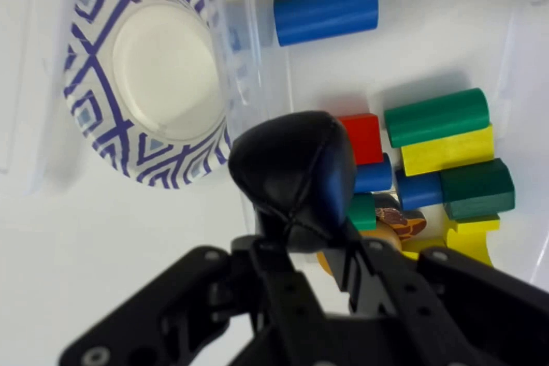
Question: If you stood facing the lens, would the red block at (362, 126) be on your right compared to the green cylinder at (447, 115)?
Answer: Yes

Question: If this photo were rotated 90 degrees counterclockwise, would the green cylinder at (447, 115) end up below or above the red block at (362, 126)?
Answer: Above

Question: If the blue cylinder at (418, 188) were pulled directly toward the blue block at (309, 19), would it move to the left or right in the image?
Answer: Left

